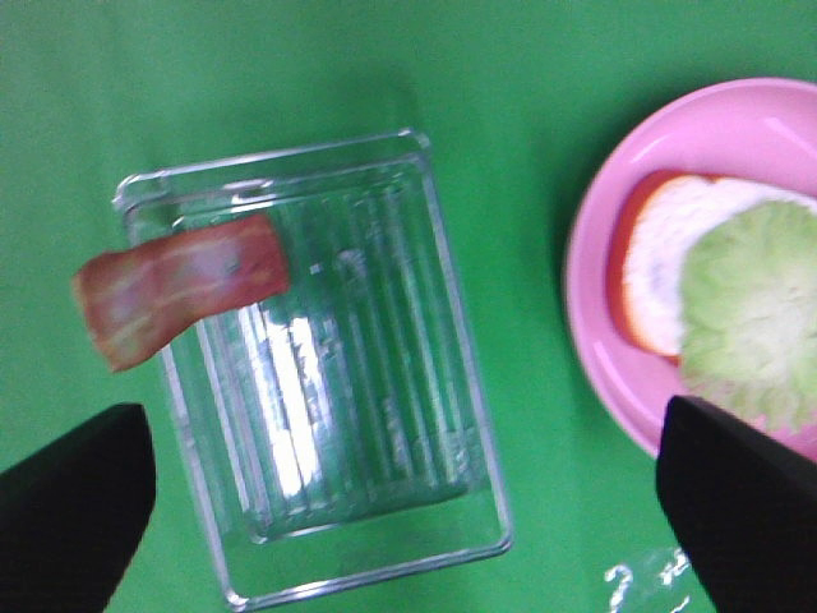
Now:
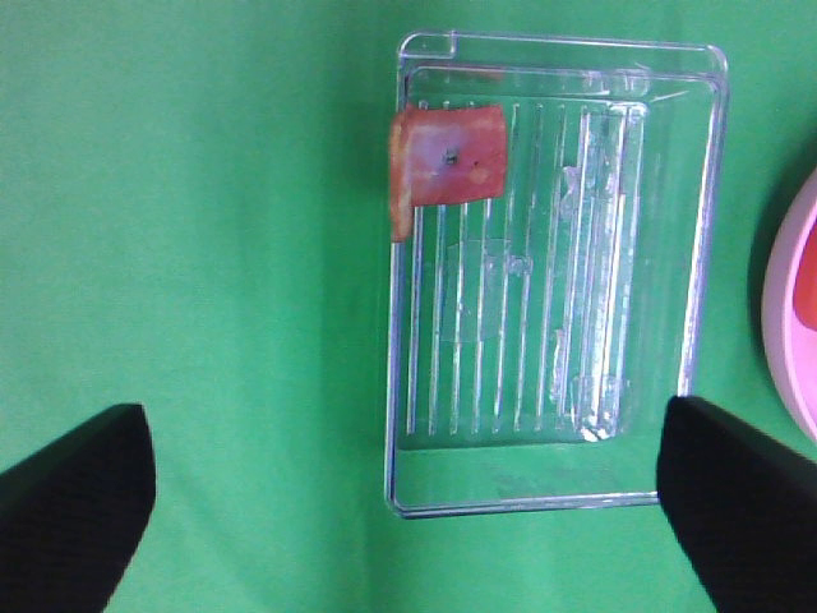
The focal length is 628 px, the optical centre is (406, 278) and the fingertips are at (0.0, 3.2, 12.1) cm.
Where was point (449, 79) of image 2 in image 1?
[187, 205]
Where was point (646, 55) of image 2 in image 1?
[349, 150]
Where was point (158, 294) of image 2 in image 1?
out of view
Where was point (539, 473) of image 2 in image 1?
[388, 542]
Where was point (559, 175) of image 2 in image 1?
[341, 259]
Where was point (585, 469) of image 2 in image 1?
[434, 530]
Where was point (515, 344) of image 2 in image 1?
[346, 420]
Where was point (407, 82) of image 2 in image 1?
[128, 222]
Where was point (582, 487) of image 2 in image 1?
[426, 550]
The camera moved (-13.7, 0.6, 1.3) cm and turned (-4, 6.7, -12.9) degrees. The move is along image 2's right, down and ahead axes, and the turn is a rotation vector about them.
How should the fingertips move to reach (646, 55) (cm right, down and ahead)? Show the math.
In image 1: (349, 150)
Lens distortion: small
Without the rotation = (349, 150) rotated by (4, -6.7, 12.9) degrees = (309, 83)
Disparity in x = 309 - 646 = -337 px
Pixels from centre = 309 - 406 = -97 px
Depth = (focal length × move right - pixels from centre × move ahead) / disparity = (628 × (-13.7) - (-97) × 1.3) / (-337) = (-8603.6 - (-126.1)) / (-337) = -8477.5 / (-337) = 25.2 cm
Right of the camera = (x - centre x) × depth / focal length = (646 - 406) × 25.2 / 628 = 9.6 cm
Down from the camera = (y - centre y) × depth / focal length = (55 - 278) × 25.2 / 628 = -8.9 cm
Offset = (right, down, depth) - fingertips = (9.6, -8.9, 25.2) - (0.0, 3.2, 12.1) = (9.6, -12.1, 13.1) cm
Is that point where the fingertips would close? no
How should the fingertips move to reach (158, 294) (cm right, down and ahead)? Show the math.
In image 1: out of view, so can't triangulate
Depth by eye ≈ 28.1 cm
Right of the camera = (x - centre x) × depth / focal length = (158 - 406) × 28.1 / 628 = -11.1 cm
Down from the camera = (y - centre y) × depth / focal length = (294 - 278) × 28.1 / 628 = 0.7 cm
Offset = (right, down, depth) - fingertips = (-11.1, 0.7, 28.1) - (0.0, 3.2, 12.1) = (-11.1, -2.5, 16.0) cm
Is that point where the fingertips would close? no
